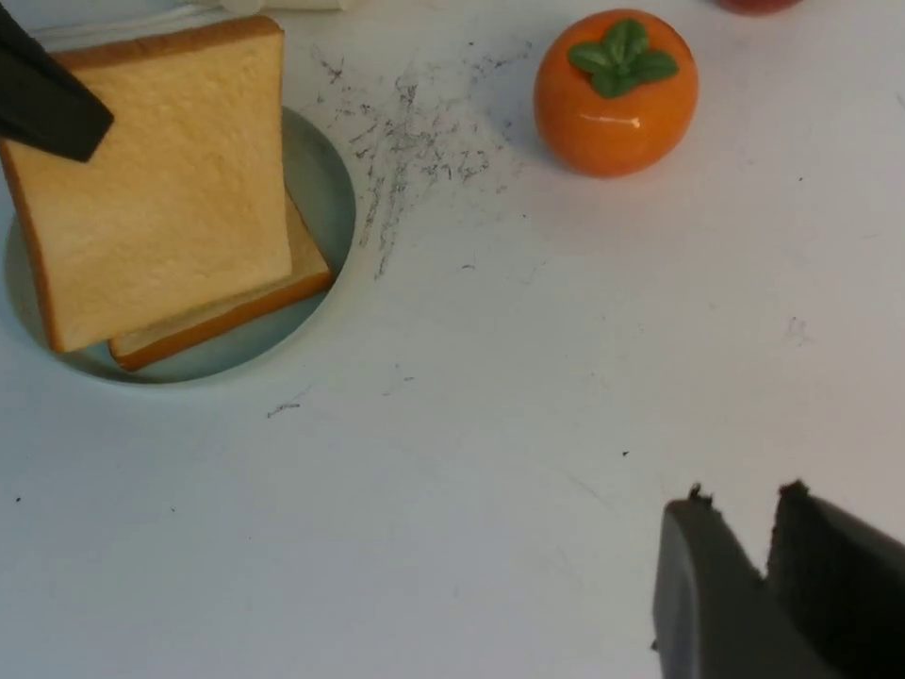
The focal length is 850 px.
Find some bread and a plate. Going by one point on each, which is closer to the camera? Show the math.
Bread: at (156, 229), depth ~ 36.7 cm
Plate: at (315, 171), depth ~ 47.9 cm
Depths: 36.7 < 47.9
Closer to the camera: bread
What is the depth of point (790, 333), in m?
0.415
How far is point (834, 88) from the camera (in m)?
0.483
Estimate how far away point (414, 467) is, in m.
0.402
